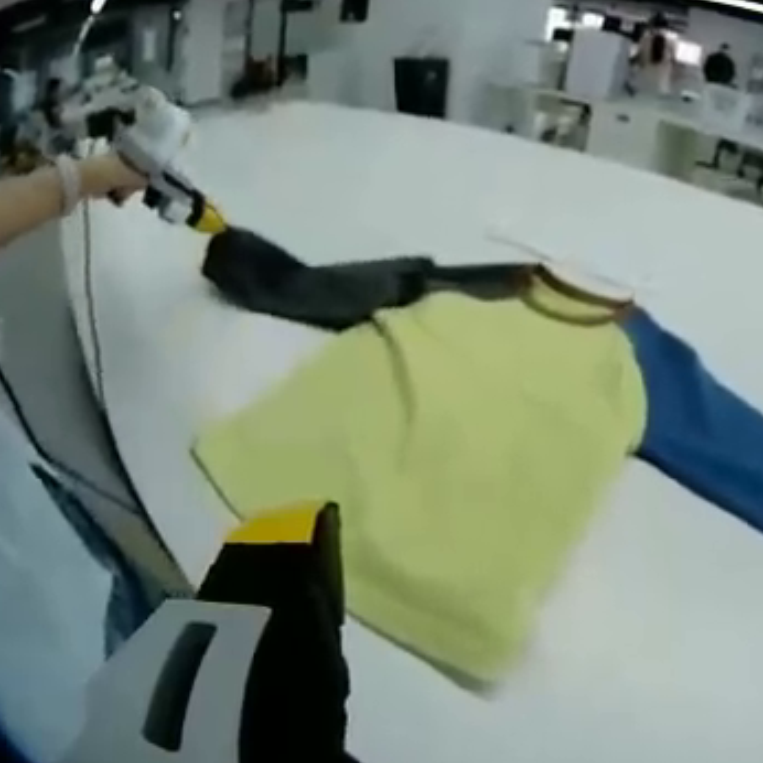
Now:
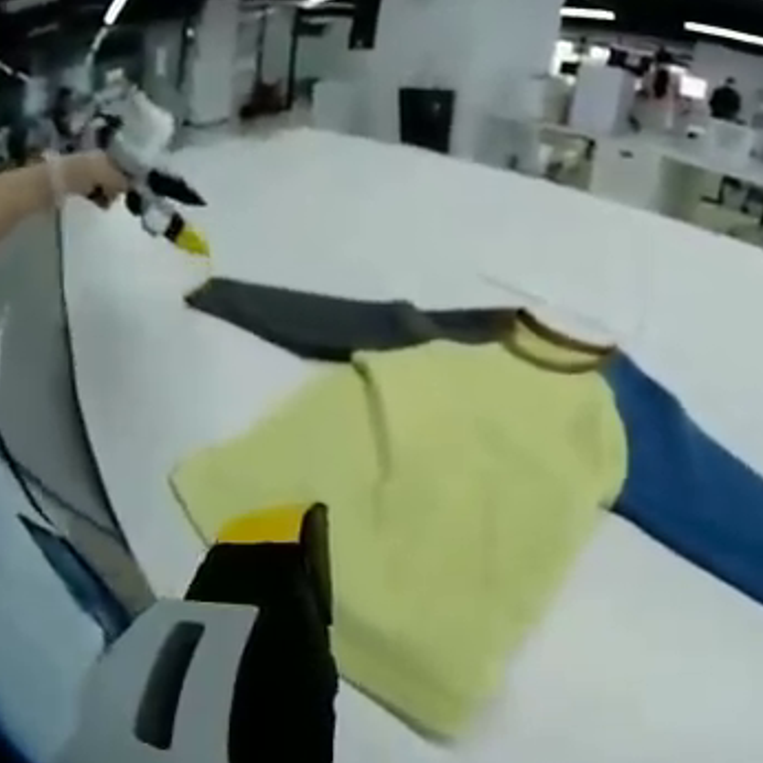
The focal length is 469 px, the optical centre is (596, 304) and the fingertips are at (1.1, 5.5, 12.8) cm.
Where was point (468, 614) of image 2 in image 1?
[496, 558]
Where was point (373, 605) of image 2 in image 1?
[402, 550]
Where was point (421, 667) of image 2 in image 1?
[451, 612]
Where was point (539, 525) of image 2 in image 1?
[566, 471]
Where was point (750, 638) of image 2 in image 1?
out of view
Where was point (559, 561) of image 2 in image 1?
[585, 506]
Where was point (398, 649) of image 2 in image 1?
[427, 594]
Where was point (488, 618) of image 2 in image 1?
[516, 563]
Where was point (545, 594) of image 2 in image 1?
[573, 538]
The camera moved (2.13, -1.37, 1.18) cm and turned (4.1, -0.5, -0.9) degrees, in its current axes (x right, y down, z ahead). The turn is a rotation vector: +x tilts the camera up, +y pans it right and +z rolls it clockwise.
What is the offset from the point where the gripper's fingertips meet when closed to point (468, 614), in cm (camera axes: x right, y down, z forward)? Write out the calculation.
Same point in image 1: (496, 558)
Lens distortion: too large to triangulate
Depth by eye: about 23.7 cm
Right of the camera: about -7.9 cm
Down from the camera: about 19.2 cm
From the fingertips = (right, down, depth) - fingertips = (-7.9, 19.2, 23.7) - (1.1, 5.5, 12.8) = (-9.0, 13.7, 10.9) cm
If I closed now, would that point be between the fingertips? no
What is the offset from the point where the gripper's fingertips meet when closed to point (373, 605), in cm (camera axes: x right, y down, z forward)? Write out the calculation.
Same point in image 1: (402, 550)
Lens distortion: too large to triangulate
Depth by eye: about 22.3 cm
Right of the camera: about -13.9 cm
Down from the camera: about 18.7 cm
From the fingertips = (right, down, depth) - fingertips = (-13.9, 18.7, 22.3) - (1.1, 5.5, 12.8) = (-15.0, 13.2, 9.5) cm
If I closed now, would that point be between the fingertips? no
